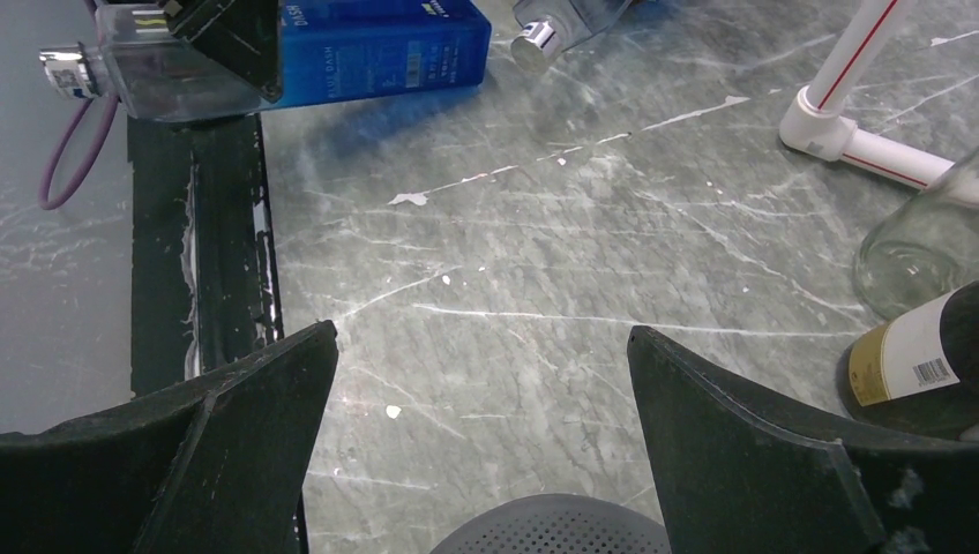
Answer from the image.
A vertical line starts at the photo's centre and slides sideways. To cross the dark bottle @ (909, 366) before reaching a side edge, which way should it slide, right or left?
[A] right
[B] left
[A] right
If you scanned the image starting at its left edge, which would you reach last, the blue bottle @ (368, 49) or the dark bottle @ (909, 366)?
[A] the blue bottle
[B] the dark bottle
[B] the dark bottle
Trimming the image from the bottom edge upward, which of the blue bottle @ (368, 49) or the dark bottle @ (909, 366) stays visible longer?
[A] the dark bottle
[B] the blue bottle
[B] the blue bottle
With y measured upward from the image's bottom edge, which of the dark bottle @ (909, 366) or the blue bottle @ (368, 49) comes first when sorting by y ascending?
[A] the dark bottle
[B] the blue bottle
[A] the dark bottle
